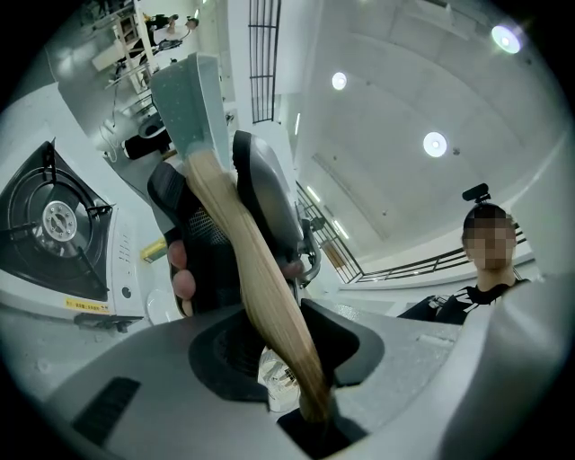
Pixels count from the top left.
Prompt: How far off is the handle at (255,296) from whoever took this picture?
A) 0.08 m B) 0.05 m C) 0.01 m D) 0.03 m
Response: A)

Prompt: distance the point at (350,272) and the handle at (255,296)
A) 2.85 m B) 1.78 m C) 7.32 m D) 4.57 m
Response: D)

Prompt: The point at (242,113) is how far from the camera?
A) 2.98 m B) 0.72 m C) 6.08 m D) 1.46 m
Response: A)

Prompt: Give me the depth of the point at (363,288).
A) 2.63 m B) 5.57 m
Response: A)

